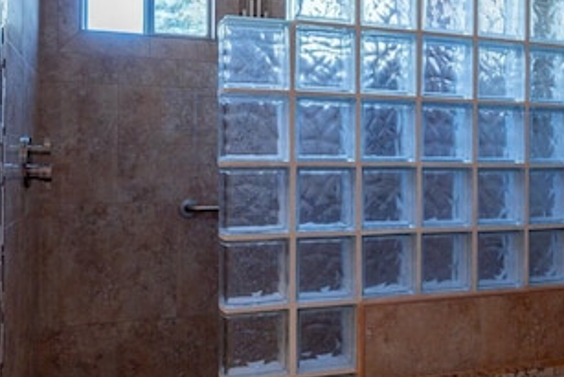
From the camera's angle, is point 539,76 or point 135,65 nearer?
point 539,76

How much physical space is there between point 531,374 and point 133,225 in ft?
5.39

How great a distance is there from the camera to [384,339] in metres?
1.59

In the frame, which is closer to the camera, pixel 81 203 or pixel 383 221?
pixel 383 221

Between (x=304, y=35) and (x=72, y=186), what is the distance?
1.26 m

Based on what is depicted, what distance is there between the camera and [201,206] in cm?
230

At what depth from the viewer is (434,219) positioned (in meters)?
1.66

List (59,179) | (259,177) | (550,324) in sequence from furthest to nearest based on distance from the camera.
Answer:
(59,179), (550,324), (259,177)

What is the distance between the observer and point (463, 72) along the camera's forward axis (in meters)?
1.65

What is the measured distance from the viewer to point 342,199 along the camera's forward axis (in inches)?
62.2

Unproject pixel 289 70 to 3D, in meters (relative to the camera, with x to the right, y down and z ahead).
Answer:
(0.02, -0.35, 1.47)

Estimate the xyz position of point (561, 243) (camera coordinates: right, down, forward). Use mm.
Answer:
(1001, 192, 1822)

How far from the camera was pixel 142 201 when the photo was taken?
7.40ft

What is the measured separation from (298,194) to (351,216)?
0.19 meters

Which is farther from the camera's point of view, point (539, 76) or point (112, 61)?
point (112, 61)

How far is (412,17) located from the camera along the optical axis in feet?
5.18

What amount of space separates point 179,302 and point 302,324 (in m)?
0.95

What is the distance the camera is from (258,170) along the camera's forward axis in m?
1.49

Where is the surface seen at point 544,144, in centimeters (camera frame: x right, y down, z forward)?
(93, -16, 177)

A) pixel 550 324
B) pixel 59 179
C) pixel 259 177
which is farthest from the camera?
pixel 59 179

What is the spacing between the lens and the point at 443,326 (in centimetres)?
164

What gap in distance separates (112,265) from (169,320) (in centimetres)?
37

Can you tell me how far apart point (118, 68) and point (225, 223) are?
1.09 meters
